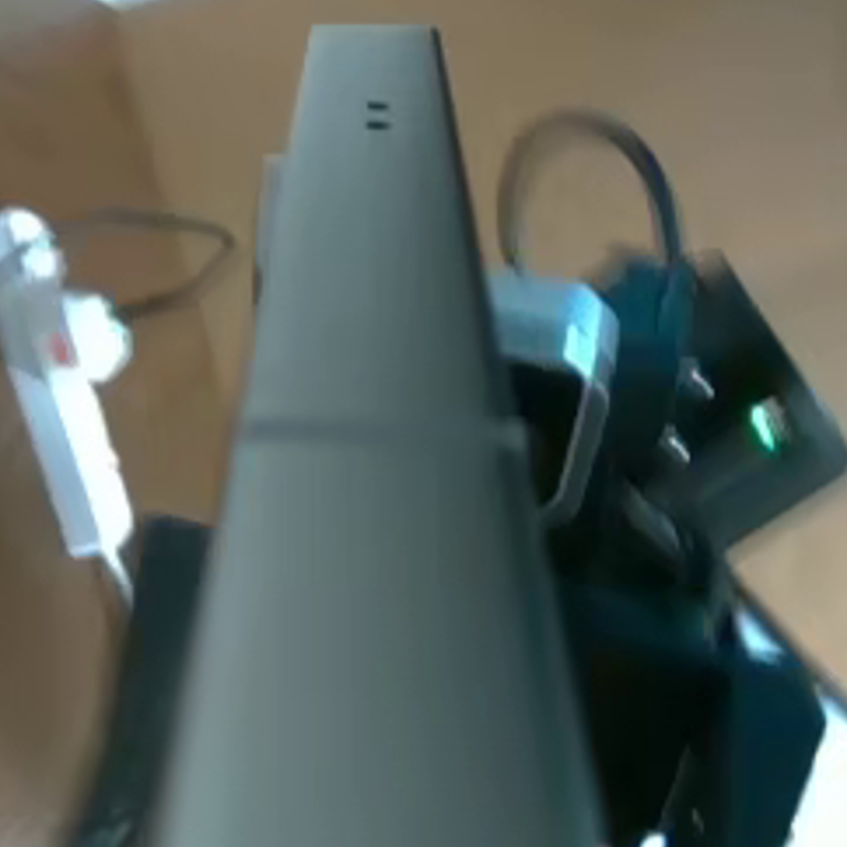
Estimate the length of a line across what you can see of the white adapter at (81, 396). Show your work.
Actual span: about 20.6 cm
Edges: (19, 211), (128, 533)
Span in pixels = sqrt((128 - 19)^2 + (533 - 211)^2) = 340 px
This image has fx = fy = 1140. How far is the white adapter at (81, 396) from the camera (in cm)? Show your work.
Distance from the camera = focal length * actual span / span in pixels = 1140 * 20.6 / 340 = 69.1 cm
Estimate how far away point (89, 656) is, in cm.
66.7
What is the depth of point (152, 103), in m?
1.09
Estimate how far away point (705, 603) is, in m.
0.30
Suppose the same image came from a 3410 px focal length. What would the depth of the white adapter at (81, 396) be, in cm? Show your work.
Distance from the camera = focal length * actual span / span in pixels = 3410 * 20.6 / 340 = 206.6 cm
